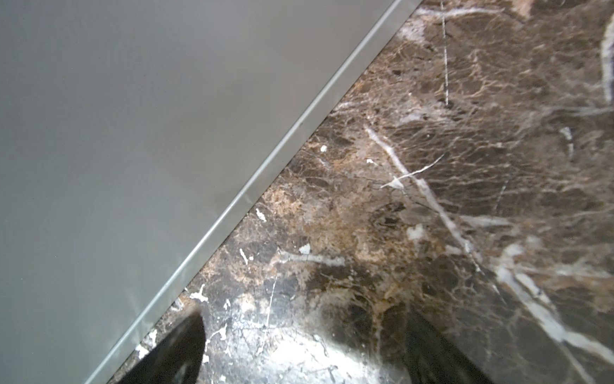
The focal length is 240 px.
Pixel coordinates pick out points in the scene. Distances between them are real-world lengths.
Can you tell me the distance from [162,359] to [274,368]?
0.289 feet

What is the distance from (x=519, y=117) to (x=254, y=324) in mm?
179

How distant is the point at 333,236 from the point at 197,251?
0.314 feet

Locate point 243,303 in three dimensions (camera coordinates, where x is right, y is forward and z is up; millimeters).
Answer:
(-40, 149, -66)

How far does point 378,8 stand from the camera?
0.14 meters

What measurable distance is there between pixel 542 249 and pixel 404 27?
0.13 meters

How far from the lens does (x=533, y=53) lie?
0.394ft

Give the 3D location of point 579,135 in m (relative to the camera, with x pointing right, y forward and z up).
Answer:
(0.126, 0.111, 0.025)

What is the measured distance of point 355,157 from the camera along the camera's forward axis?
0.14 m

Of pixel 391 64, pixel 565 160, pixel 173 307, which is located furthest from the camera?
pixel 173 307

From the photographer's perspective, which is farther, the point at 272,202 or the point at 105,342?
the point at 105,342

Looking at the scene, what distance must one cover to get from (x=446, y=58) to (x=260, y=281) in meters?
0.16

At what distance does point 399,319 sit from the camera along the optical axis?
12.2 centimetres

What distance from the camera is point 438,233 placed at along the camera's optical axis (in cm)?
12.2

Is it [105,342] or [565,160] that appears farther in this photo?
[105,342]

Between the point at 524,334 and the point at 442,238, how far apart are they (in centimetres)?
4.9

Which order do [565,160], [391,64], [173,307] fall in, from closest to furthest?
[565,160] → [391,64] → [173,307]

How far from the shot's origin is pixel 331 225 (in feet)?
0.46

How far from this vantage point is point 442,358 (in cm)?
6.9

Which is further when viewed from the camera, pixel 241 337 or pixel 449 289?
pixel 241 337

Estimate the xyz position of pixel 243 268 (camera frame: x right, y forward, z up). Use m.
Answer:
(-0.041, 0.152, -0.046)

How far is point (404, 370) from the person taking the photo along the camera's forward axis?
0.390 ft

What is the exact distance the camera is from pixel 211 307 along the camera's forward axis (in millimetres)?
155
